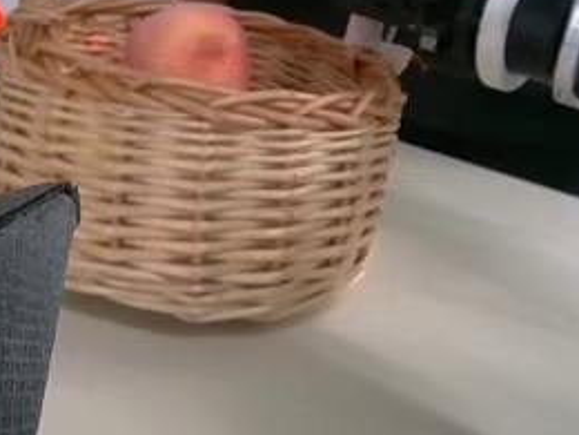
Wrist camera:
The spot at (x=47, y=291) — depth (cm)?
9.6 centimeters
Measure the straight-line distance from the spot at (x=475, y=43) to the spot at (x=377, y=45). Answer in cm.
6.0 centimeters
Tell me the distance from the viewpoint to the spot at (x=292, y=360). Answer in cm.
37.8 centimeters
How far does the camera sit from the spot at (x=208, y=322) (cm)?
39.0 centimeters
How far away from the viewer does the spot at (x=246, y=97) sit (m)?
0.345 meters
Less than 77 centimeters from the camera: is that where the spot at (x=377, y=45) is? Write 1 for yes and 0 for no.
1
